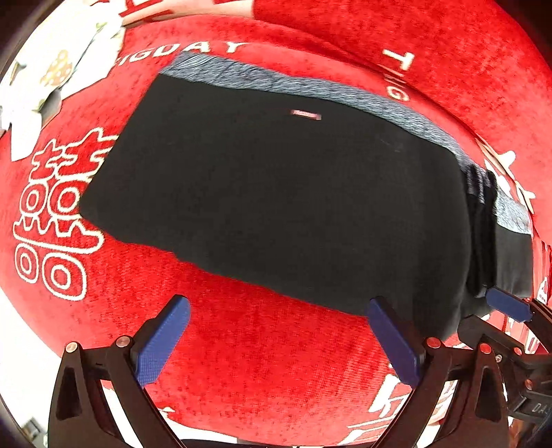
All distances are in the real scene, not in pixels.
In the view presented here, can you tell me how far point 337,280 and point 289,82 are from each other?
0.636ft

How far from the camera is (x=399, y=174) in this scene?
0.168 meters

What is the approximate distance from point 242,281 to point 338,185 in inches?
4.16

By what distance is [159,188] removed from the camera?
0.513ft

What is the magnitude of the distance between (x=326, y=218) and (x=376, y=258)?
0.052 m

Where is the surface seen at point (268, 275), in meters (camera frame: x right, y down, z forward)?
(-0.006, 0.032, 0.152)

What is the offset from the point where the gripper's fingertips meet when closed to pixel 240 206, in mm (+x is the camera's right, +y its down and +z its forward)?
(-26, -54, 27)

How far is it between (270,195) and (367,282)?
0.331ft

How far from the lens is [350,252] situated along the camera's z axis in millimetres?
156

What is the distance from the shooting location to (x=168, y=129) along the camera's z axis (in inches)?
6.65

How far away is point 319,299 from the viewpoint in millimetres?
153

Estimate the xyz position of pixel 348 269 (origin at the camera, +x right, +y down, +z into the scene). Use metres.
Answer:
(0.055, 0.029, 0.154)

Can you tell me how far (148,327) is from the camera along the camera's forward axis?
2.99 inches

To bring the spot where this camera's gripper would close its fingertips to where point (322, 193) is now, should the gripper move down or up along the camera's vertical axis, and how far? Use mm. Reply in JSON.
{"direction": "up", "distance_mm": 64}

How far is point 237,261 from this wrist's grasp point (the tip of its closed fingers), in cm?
3.7

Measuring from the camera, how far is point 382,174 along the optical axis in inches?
6.56

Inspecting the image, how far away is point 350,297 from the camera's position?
152mm

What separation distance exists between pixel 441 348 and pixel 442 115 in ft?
1.096

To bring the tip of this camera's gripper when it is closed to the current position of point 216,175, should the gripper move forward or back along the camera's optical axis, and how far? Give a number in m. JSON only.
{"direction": "forward", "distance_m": 0.031}

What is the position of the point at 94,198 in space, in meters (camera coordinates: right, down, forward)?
(-0.176, -0.032, 0.149)

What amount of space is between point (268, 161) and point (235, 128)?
0.046 metres

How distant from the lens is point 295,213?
15.9 cm
